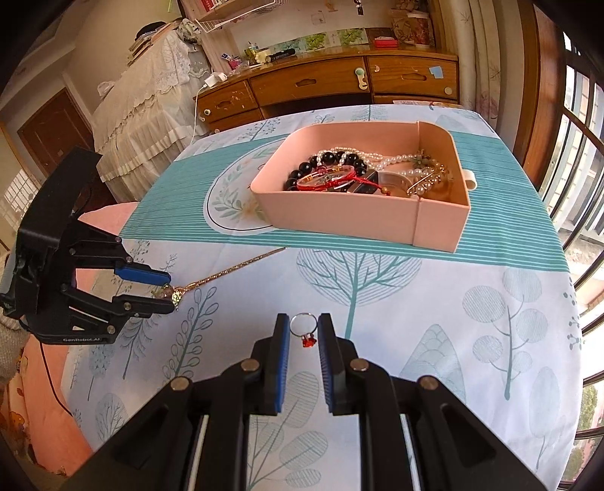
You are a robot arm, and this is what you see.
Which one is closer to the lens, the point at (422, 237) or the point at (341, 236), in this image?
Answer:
point at (422, 237)
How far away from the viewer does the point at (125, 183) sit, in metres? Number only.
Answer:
1.397
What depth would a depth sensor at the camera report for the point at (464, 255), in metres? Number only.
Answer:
0.151
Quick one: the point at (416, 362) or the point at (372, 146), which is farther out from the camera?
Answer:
point at (372, 146)
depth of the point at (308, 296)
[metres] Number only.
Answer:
0.172
